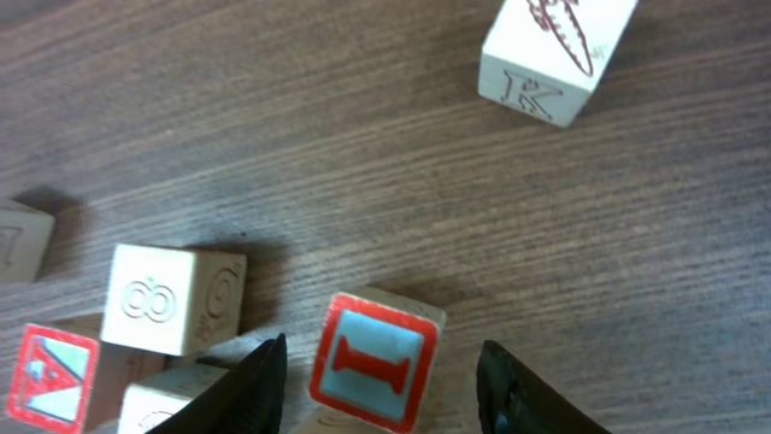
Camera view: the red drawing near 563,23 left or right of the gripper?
right

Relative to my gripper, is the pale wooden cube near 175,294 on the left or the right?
Should be left.

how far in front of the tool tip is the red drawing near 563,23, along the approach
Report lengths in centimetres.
4.3 centimetres more.

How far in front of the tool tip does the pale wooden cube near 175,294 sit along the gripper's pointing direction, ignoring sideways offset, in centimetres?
Close to 2.4 centimetres.

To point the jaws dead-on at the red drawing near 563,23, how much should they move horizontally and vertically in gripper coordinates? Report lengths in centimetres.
You'd move 4.8 centimetres right and 7.5 centimetres up.

